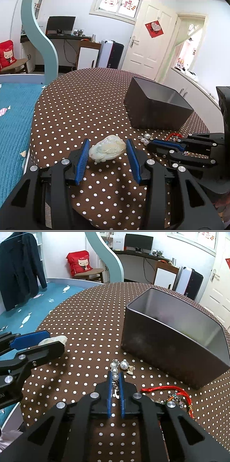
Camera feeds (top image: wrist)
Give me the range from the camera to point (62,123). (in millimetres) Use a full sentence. Point (62,123) has a depth from the camera of 165 millimetres.
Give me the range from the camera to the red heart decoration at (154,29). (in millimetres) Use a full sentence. The red heart decoration at (154,29) has a depth from the camera of 1560 millimetres.
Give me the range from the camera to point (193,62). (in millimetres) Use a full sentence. Point (193,62) has a depth from the camera of 1250 millimetres.
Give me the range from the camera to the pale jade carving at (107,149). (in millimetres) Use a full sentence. The pale jade carving at (107,149) has a depth from the camera of 113 millimetres.
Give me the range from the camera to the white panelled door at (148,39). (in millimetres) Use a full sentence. The white panelled door at (148,39) has a depth from the camera of 1712 millimetres.
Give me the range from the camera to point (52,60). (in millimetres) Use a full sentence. Point (52,60) has a depth from the camera of 569 millimetres.
